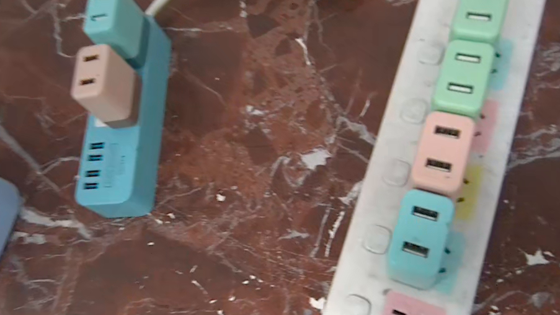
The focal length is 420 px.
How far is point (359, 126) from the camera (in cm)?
31.6
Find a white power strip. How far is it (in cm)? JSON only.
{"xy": [362, 281], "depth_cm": 25.4}
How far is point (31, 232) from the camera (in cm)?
36.3
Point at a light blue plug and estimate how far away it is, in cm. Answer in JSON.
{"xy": [424, 217], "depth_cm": 21.3}
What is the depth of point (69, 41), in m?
0.419
